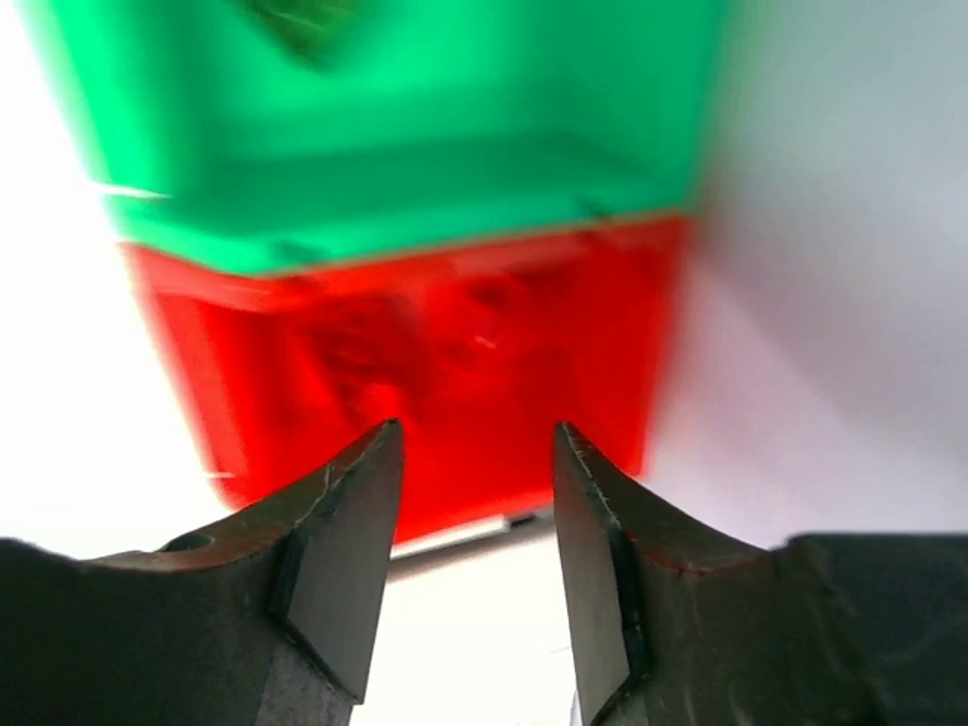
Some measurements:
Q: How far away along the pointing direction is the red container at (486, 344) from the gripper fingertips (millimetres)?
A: 103
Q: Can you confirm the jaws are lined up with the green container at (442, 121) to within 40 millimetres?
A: Yes.
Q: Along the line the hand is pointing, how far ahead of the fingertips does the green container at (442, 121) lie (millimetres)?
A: 133
